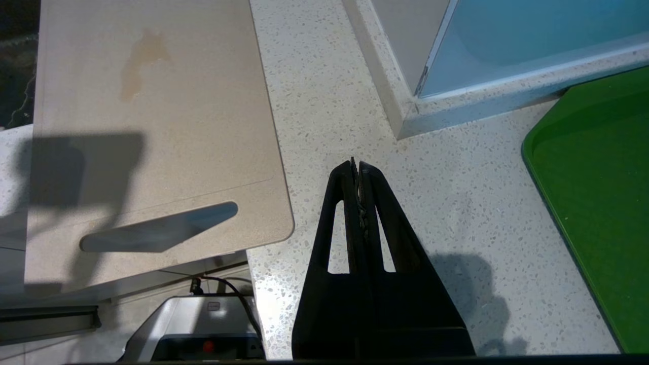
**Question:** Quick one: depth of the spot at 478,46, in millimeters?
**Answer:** 246 mm

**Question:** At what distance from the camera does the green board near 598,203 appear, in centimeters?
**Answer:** 30.3 cm

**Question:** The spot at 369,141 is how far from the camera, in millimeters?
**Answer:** 333 mm

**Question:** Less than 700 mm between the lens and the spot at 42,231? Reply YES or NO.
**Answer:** YES

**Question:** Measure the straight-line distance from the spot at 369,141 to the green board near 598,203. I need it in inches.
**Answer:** 8.9 in

